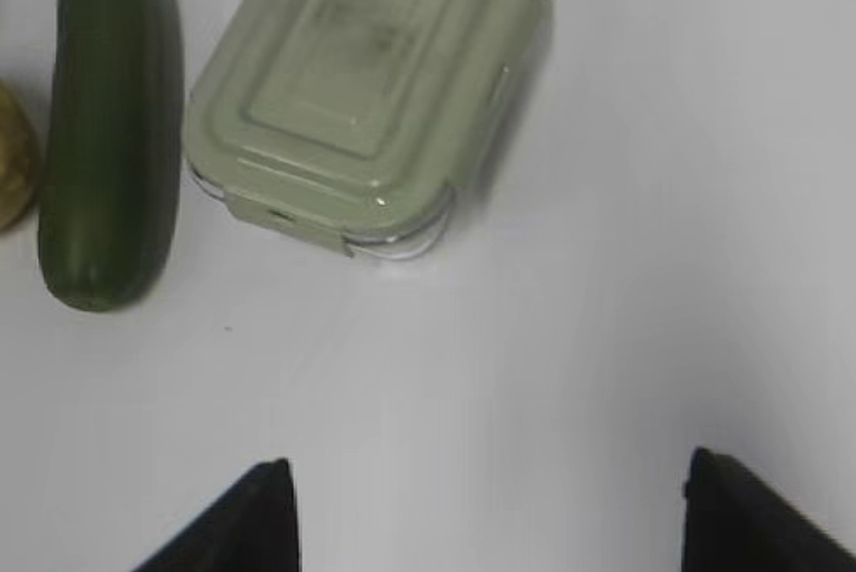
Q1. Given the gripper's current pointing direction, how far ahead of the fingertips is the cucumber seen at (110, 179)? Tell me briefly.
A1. Looking down the gripper's axis, the fingertips are behind the cucumber seen at (110, 179) by 23.7cm.

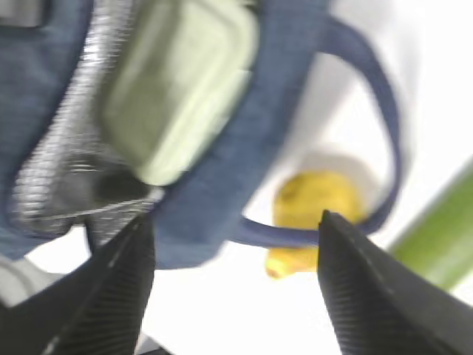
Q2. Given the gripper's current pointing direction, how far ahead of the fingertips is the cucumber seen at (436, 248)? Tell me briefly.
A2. Looking down the gripper's axis, the fingertips are behind the cucumber seen at (436, 248) by 8.5cm.

